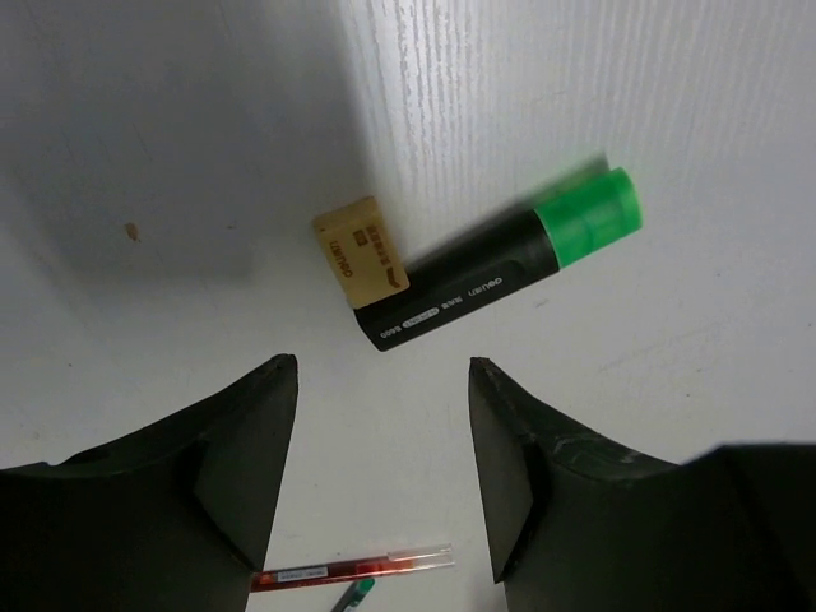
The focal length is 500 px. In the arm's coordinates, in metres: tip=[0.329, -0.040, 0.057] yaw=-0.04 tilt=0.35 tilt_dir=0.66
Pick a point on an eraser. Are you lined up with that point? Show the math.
Eraser: pixel (358, 247)
Where the gripper would land: (358, 303)
Gap right in the image: about 0.001 m
Gap up in the image: about 0.022 m
Image right, in the arm's axes = (cos(yaw), sin(yaw)) = (cos(-0.04), sin(-0.04)) = (0.999, -0.040)
Image up, in the arm's axes = (-sin(yaw), cos(yaw)) = (0.040, 0.999)
Move = gap right * image right + gap up * image up = 0.001 * (0.999, -0.040) + 0.022 * (0.040, 0.999) = (0.002, 0.022) m
Goal = tip + move = (0.329, -0.040) + (0.002, 0.022) = (0.331, -0.018) m
Length of the move = sqrt(0.002^2 + 0.022^2) = 0.022 m
Lined up (within 0.02 m)? 0.022 >= 0.02, so no
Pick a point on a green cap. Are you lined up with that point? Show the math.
Green cap: pixel (588, 217)
Where the gripper would land: (358, 303)
Gap right in the image: about 0.079 m
Gap up in the image: about 0.025 m
Image right, in the arm's axes = (cos(yaw), sin(yaw)) = (cos(-0.04), sin(-0.04)) = (0.999, -0.040)
Image up, in the arm's axes = (-sin(yaw), cos(yaw)) = (0.040, 0.999)
Move = gap right * image right + gap up * image up = 0.079 * (0.999, -0.040) + 0.025 * (0.040, 0.999) = (0.080, 0.022) m
Goal = tip + move = (0.329, -0.040) + (0.080, 0.022) = (0.409, -0.018) m
Length of the move = sqrt(0.080^2 + 0.022^2) = 0.083 m
Lined up (within 0.02 m)? 0.083 >= 0.02, so no
